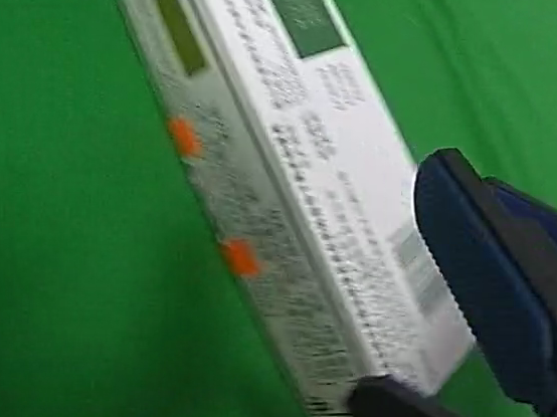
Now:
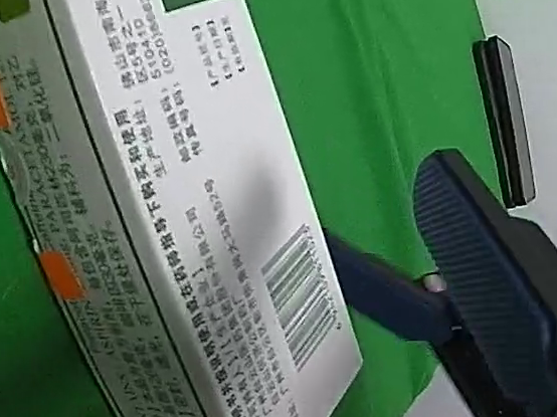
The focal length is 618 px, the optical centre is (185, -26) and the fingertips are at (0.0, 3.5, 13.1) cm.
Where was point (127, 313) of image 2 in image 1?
[286, 274]
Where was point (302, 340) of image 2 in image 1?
[423, 300]
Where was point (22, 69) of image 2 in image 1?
[206, 109]
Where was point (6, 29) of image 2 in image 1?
[192, 84]
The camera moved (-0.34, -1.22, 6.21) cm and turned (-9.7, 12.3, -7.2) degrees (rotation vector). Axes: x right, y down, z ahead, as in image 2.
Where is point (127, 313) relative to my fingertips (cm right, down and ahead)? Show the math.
Same point in image 1: (286, 274)
Lens distortion: large, but it mostly cancels out here
With the camera's turn undone = (286, 274) rotated by (9.7, -12.3, 7.2) degrees = (121, 154)
Disparity in y = 154 − 313 = -159 px
Pixels from centre = 154 − (-26) = 180 px
Depth = (focal length × move down − pixels from centre × move ahead) / disparity = (618 × (-1.22) − 180 × 6.21) / (-159) = (-753.96 − 1117.8) / (-159) = -1871.76 / (-159) = 11.8 cm
Right of the camera ≈ -1.2 cm
Down from the camera ≈ 7.3 cm
Offset = (right, down, depth) − fingertips = (-1.2, 7.3, 11.8) − (0.0, 3.5, 13.1) = (-1.2, 3.8, -1.3) cm
Between the fingers? no
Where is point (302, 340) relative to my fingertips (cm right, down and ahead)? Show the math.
Same point in image 1: (423, 300)
Lens distortion: large, but it mostly cancels out here
With the camera's turn undone = (423, 300) rotated by (9.7, -12.3, 7.2) degrees = (238, 180)
Disparity in y = 180 − 340 = -160 px
Pixels from centre = 180 − (-26) = 206 px
Depth = (focal length × move down − pixels from centre × move ahead) / disparity = (618 × (-1.22) − 206 × 6.21) / (-160) = (-753.96 − 1279.26) / (-160) = -2033.22 / (-160) = 12.7 cm
Right of the camera ≈ 2.8 cm
Down from the camera ≈ 8.7 cm
Offset = (right, down, depth) − fingertips = (2.8, 8.7, 12.7) − (0.0, 3.5, 13.1) = (2.8, 5.2, -0.4) cm
Between the fingers? no
